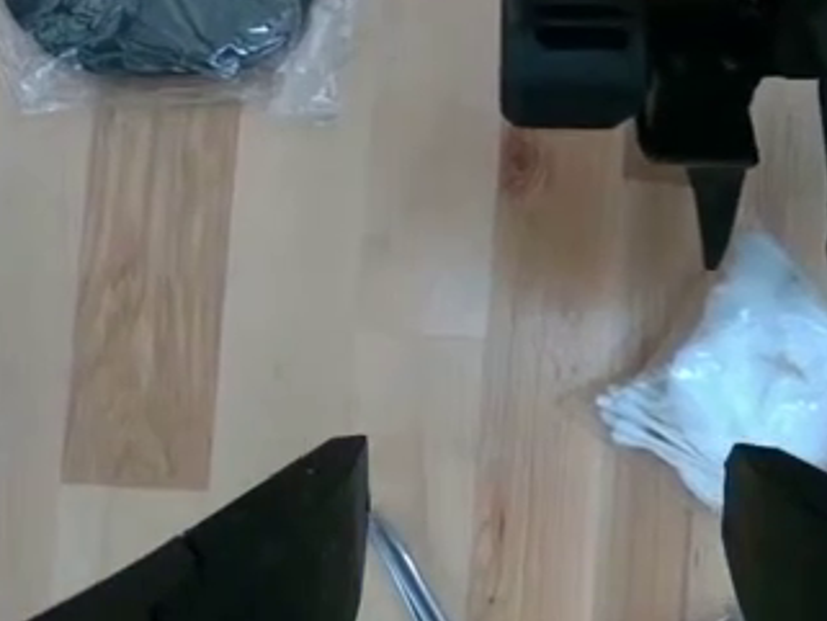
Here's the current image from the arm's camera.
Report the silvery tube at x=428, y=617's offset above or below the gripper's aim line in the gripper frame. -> down: 13.1cm
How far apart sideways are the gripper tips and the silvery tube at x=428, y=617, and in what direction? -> left: 2.5cm
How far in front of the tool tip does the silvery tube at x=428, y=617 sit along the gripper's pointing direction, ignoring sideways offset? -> 12.8cm
